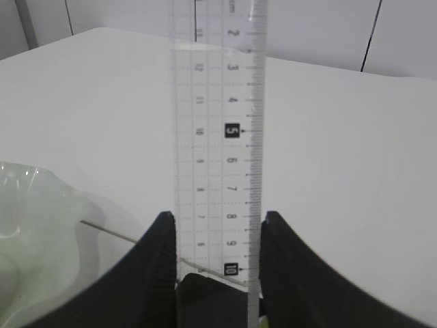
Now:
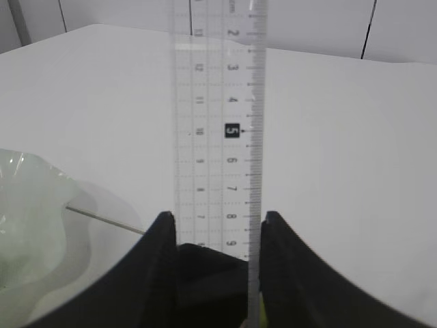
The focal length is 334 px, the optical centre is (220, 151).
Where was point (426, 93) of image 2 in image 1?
[422, 110]
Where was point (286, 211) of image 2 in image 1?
hidden
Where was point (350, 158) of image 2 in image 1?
[346, 176]
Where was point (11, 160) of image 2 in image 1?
[26, 173]
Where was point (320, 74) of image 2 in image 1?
[321, 88]
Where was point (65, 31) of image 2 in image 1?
[72, 33]
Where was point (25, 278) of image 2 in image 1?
[40, 289]
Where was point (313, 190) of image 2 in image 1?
[309, 207]
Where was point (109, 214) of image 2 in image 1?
[117, 226]
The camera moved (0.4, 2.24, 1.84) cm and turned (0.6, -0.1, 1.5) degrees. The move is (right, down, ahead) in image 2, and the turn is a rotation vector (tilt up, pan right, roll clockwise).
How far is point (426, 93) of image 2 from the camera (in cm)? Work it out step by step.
Same point in image 1: (422, 110)
Lens distortion: small
Corrected for the turn = (422, 110) rotated by (-0.6, 0.1, -1.5) degrees = (421, 108)
Parallax in y = 108 - 93 = 15 px
Pixels from centre = 108 - 151 = -43 px
Depth = (focal length · move down - pixels from centre · move ahead) / parallax = (334 · 2.24 - (-43) · 1.84) / 15 = (748.16 - (-79.12)) / 15 = 827.28 / 15 = 55.2 cm
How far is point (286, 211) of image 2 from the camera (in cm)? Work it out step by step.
Same point in image 1: hidden, so can't triangulate
Estimated depth ≈ 32.1 cm
